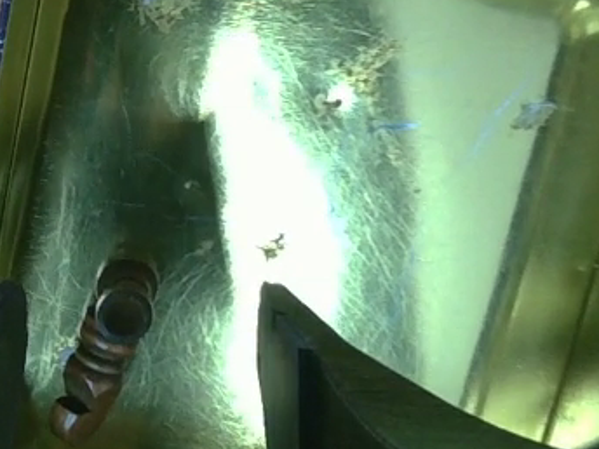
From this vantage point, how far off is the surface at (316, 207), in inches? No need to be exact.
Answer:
~8 in.
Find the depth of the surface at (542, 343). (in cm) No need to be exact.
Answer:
~24 cm.
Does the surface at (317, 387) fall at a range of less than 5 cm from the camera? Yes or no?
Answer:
No.
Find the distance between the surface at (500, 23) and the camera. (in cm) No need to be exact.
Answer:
~21 cm.
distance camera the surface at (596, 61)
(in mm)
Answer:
~223 mm.
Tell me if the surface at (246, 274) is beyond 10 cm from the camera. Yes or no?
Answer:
Yes.
